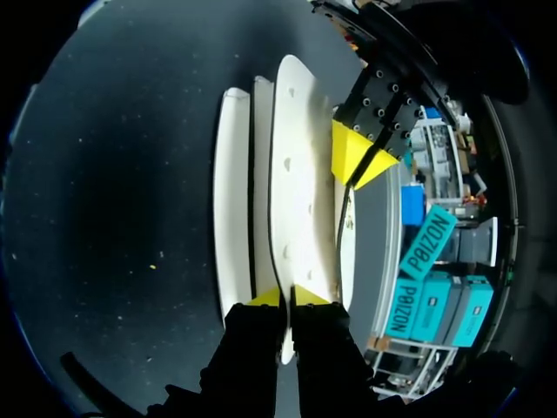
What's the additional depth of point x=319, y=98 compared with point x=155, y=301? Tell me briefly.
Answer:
Roughly 5 cm.
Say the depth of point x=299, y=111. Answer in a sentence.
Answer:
It's about 12 cm away.
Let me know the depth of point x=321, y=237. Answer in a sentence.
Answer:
It's 14 cm away.
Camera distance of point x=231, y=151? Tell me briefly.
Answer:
About 13 cm from the camera.
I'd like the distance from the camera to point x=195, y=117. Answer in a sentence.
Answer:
Point x=195, y=117 sits about 11 cm away.
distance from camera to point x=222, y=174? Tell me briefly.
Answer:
12 cm.
